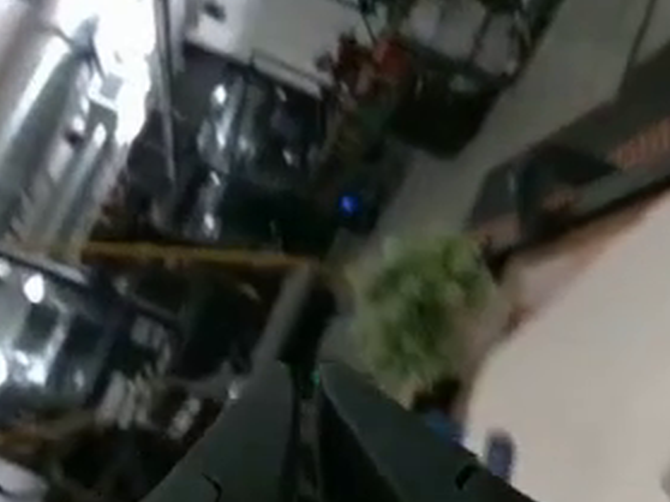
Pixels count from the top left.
Of the spot at pixel 303,217 and the spot at pixel 51,8, the more remote from the camera is the spot at pixel 303,217.
The range from the camera to the spot at pixel 198,171 is 517 cm.
From the viewpoint of this photo, the spot at pixel 507,260 is 79 cm away.
The camera is separated from the spot at pixel 306,63 by 506 cm.
The direct distance between the spot at pixel 306,63 and the spot at pixel 507,260 works out to 445 cm.
The camera is separated from the spot at pixel 229,162 by 517 cm.
